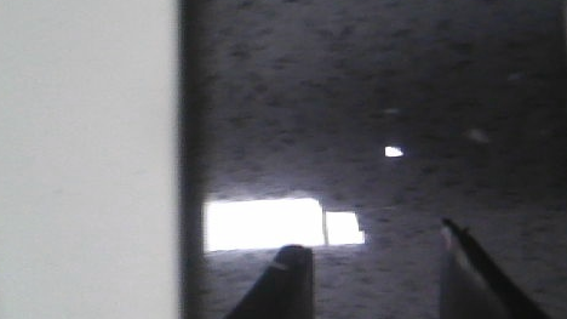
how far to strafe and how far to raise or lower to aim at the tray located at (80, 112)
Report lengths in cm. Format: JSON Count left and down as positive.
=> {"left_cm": 10.0, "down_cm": -0.4}
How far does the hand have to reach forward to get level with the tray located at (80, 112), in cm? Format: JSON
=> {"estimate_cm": 9.1}
